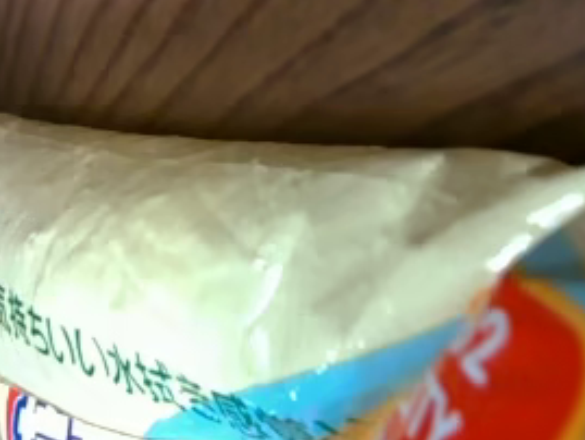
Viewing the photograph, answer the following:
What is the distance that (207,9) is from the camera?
10.5cm

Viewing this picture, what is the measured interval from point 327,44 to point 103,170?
58mm

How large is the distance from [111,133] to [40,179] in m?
0.018

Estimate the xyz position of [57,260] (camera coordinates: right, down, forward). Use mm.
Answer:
(-42, 8, 133)

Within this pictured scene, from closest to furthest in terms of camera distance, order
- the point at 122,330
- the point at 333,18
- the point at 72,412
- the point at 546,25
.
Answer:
the point at 546,25 → the point at 333,18 → the point at 122,330 → the point at 72,412

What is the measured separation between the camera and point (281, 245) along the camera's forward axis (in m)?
0.094

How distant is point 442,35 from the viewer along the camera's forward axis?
0.240 ft

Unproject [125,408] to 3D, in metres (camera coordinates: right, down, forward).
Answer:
(-0.029, 0.033, 0.126)

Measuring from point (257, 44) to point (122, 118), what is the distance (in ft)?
0.180

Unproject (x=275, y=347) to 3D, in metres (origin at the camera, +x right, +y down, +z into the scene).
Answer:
(-0.002, 0.017, 0.094)

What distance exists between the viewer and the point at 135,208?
0.119 m

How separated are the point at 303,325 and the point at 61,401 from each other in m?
0.074

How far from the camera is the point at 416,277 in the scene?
77 millimetres

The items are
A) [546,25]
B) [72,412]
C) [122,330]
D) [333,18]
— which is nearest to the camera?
[546,25]

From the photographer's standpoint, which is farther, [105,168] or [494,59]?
[105,168]

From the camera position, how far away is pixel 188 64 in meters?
0.116

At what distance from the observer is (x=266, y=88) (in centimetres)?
10.2

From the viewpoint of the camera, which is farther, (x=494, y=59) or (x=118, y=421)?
(x=118, y=421)

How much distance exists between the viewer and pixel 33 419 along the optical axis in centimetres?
16.0

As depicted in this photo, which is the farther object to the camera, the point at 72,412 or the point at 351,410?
the point at 72,412

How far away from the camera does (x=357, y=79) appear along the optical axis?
8.6 cm
